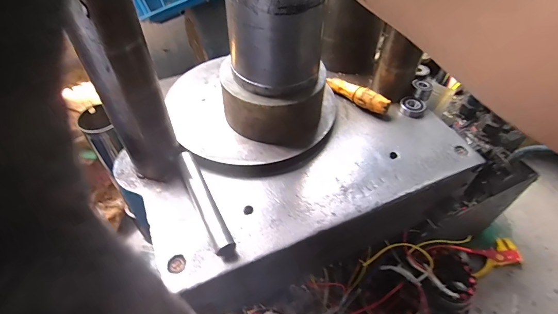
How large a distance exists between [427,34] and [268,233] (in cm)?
27.1

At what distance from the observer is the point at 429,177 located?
1.446 ft

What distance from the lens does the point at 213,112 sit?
491mm

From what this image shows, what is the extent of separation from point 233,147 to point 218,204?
82 millimetres

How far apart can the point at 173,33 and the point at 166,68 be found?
0.106 meters

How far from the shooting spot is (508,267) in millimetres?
815

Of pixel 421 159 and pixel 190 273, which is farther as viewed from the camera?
pixel 421 159

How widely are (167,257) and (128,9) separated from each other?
0.255 meters

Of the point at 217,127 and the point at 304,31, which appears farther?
the point at 217,127

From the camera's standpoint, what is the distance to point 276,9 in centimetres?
32.2

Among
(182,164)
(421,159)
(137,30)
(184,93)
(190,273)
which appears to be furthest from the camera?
(184,93)

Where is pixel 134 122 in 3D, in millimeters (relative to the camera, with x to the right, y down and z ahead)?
(-166, -40, 368)

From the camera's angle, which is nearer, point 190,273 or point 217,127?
point 190,273

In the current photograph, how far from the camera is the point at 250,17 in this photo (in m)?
0.338

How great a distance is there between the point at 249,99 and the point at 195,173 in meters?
0.116

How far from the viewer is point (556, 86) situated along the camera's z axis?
14.1 cm

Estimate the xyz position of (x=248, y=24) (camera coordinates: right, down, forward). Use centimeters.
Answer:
(-3.3, -14.3, 34.6)

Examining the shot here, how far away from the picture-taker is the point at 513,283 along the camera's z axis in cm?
79.2

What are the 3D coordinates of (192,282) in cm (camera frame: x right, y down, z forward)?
(-9.2, 13.3, 34.0)

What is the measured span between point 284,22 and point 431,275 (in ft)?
1.814

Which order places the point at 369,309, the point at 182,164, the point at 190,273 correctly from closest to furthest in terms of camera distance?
the point at 190,273, the point at 182,164, the point at 369,309

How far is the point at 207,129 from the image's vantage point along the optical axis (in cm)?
47.2

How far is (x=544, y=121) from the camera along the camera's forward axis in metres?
0.152
